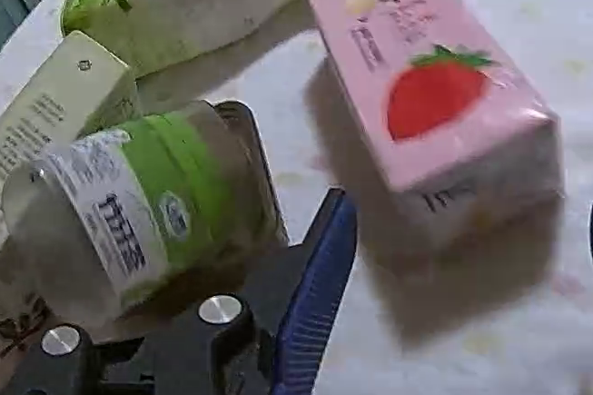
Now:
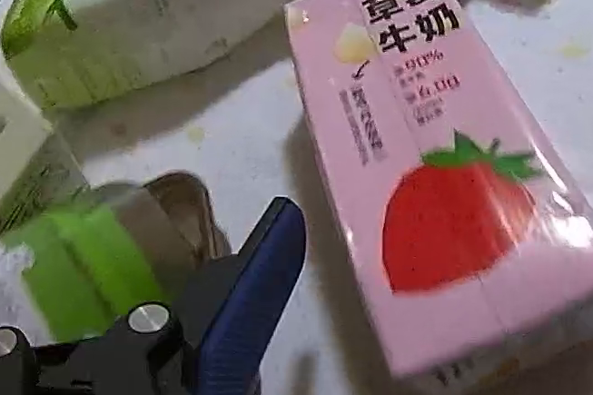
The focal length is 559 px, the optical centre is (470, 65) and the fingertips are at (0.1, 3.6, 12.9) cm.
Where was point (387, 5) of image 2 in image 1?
out of view
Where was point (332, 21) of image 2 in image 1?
out of view
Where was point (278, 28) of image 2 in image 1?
[295, 5]
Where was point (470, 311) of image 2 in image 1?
[447, 146]
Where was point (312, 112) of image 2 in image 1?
[331, 46]
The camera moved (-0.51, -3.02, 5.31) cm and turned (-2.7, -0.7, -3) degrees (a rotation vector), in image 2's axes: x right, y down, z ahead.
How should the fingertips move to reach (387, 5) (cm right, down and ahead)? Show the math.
Same point in image 1: out of view, so can't triangulate
Depth ~ 16.0 cm
Right of the camera = (x - centre x) * depth / focal length = (387 - 470) * 16.0 / 559 = -2.4 cm
Down from the camera = (y - centre y) * depth / focal length = (5 - 65) * 16.0 / 559 = -1.7 cm
Offset = (right, down, depth) - fingertips = (-2.4, -1.7, 16.0) - (0.1, 3.6, 12.9) = (-2.5, -5.3, 3.1) cm
Would closing now pinch that exact spot? no
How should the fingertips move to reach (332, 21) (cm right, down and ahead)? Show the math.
Same point in image 1: out of view, so can't triangulate
Depth ~ 15.9 cm
Right of the camera = (x - centre x) * depth / focal length = (332 - 470) * 15.9 / 559 = -3.9 cm
Down from the camera = (y - centre y) * depth / focal length = (21 - 65) * 15.9 / 559 = -1.3 cm
Offset = (right, down, depth) - fingertips = (-3.9, -1.3, 15.9) - (0.1, 3.6, 12.9) = (-4.0, -4.9, 3.0) cm
Would closing now pinch that exact spot? no
